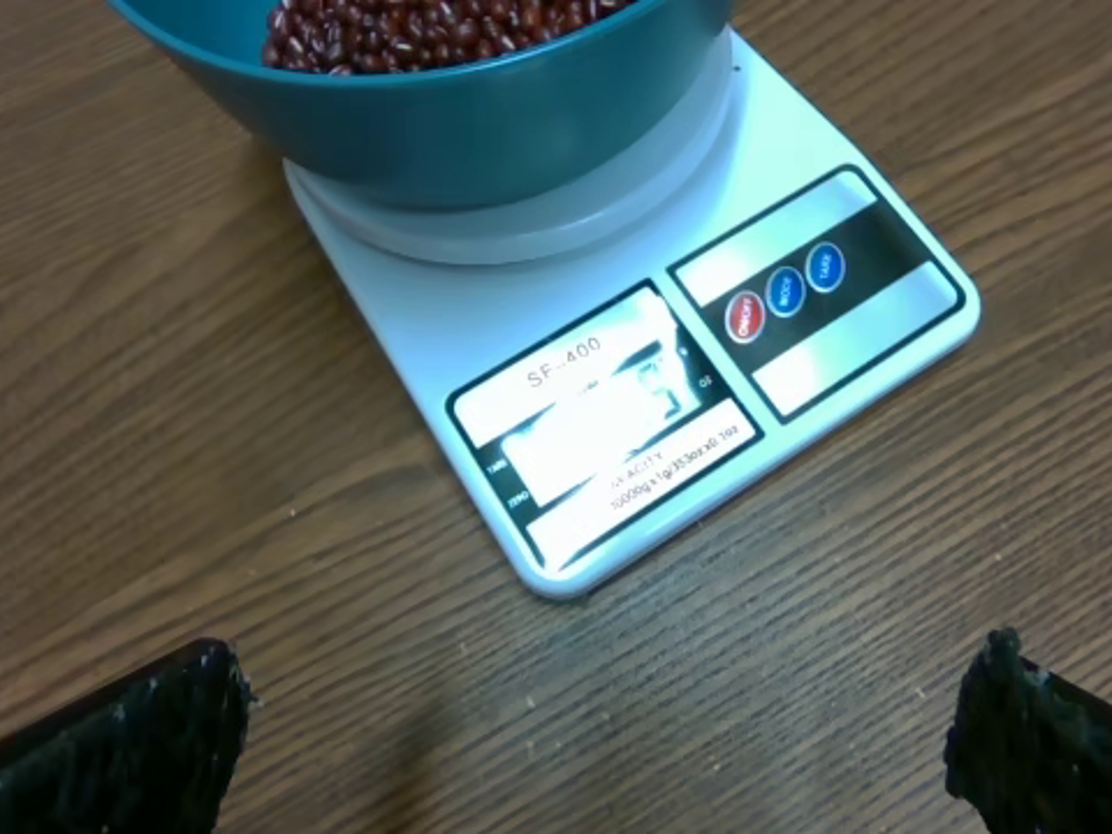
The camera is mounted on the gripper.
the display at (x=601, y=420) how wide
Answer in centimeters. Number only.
6.7
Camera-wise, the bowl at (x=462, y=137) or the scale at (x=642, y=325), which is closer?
bowl
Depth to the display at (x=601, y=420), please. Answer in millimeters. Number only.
202
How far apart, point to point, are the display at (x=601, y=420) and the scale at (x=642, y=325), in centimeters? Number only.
3.0
